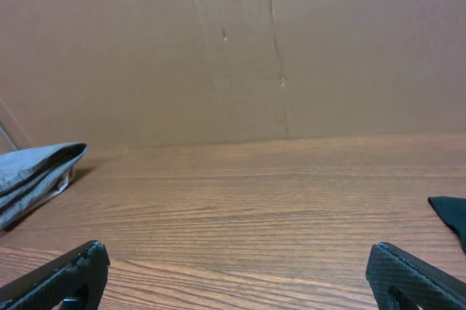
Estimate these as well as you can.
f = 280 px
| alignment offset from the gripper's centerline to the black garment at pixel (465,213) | right 27.0 cm and down 13.1 cm |
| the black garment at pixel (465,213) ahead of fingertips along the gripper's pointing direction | 20.1 cm |
